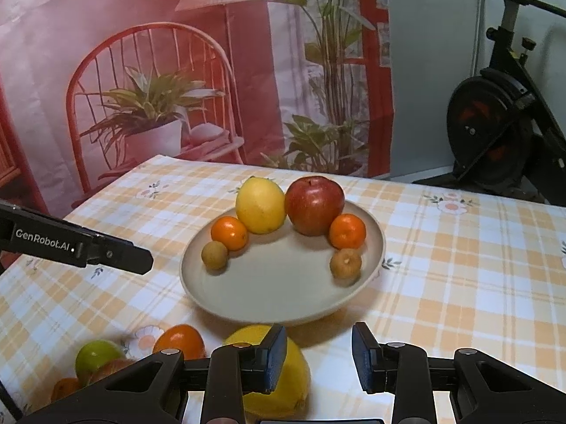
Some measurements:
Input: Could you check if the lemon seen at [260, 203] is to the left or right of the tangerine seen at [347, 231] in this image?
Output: left
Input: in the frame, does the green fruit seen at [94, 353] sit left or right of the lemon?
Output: left
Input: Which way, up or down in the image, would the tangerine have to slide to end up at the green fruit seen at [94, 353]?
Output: down
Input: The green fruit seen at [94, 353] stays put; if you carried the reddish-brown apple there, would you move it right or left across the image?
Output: left
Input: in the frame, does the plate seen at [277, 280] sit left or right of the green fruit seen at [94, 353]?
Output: right
